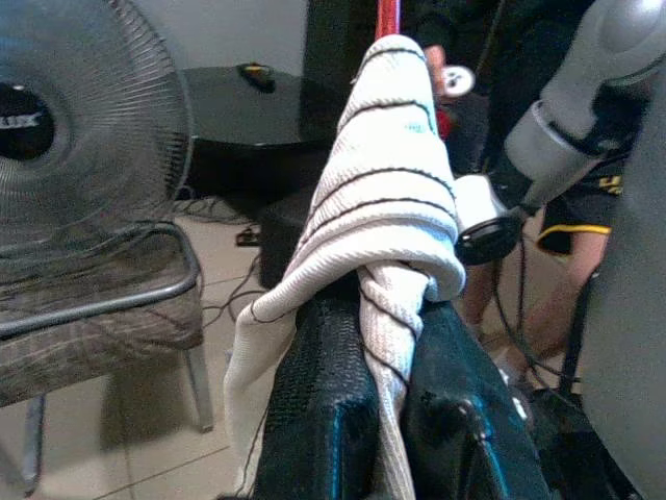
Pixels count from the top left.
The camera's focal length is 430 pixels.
Q: Give the 3D distance separating pixel [590, 54] and the bunched waistband at [390, 156].
[A] 27.6 cm
[B] 17.0 cm
A: A
Q: What's the camera's distance to pixel [353, 117]?
[A] 11.7 cm
[B] 5.9 cm
[C] 8.3 cm
[D] 4.2 cm
A: C
Q: depth from camera for the bunched waistband at [390, 156]
[A] 7.2 cm
[B] 11.7 cm
A: A
Q: distance camera pixel [579, 274]
[A] 138.6 cm
[B] 81.8 cm
A: B
Q: the depth at pixel [590, 54]?
[A] 3.6 cm
[B] 7.0 cm
[C] 13.7 cm
[D] 26.8 cm
A: D
